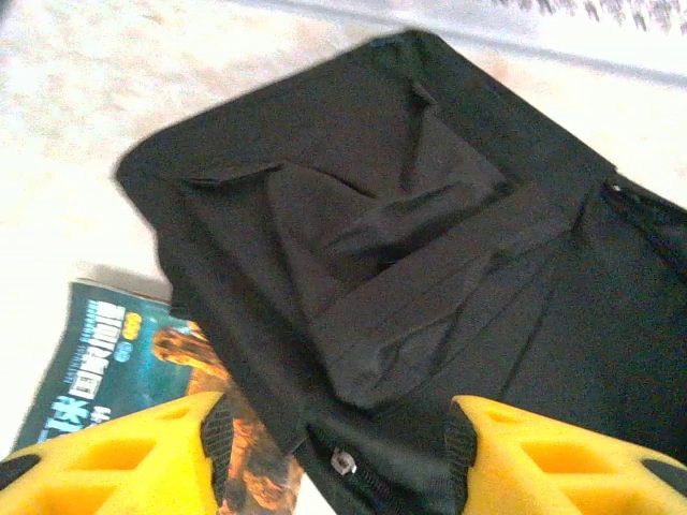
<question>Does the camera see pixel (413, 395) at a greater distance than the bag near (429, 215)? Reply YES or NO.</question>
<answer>NO.</answer>
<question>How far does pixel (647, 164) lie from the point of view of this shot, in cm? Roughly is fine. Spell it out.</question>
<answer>Forty-nine centimetres.</answer>
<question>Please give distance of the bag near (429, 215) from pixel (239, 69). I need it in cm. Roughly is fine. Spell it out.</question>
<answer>Twenty-nine centimetres.</answer>
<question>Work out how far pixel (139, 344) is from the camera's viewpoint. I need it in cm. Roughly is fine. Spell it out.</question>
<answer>Thirty-five centimetres.</answer>
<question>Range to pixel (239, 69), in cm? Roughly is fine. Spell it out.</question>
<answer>Forty-six centimetres.</answer>
